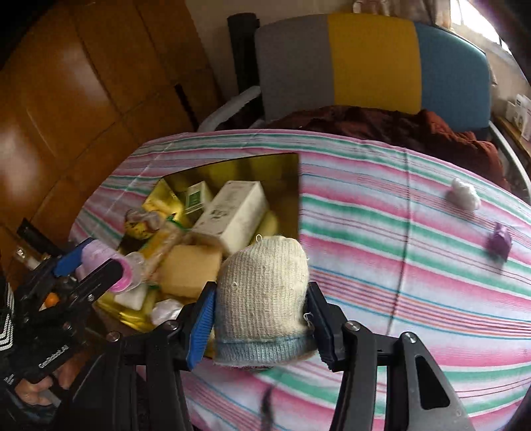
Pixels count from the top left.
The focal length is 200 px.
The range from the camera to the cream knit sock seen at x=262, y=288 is 97 mm.
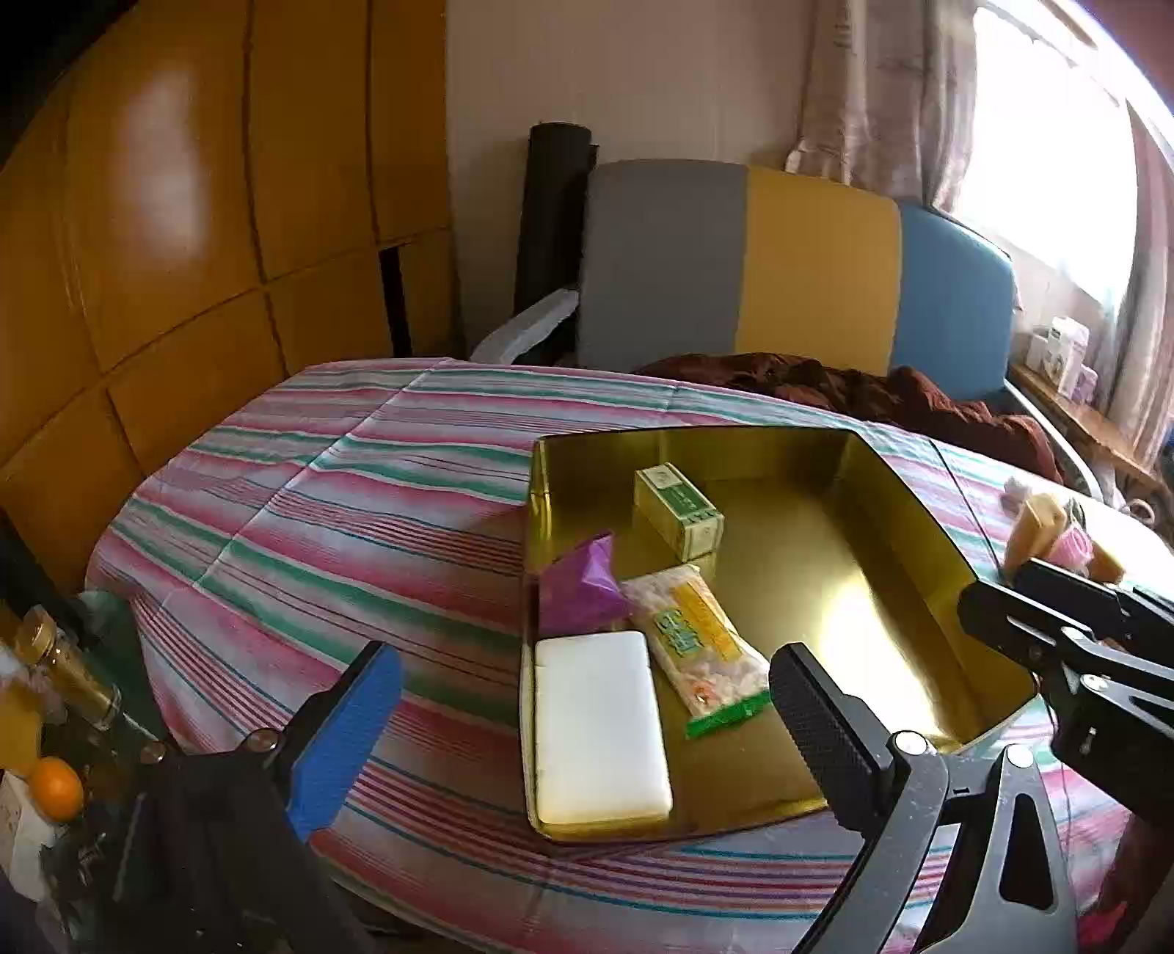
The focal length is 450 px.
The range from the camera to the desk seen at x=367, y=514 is 346 mm.
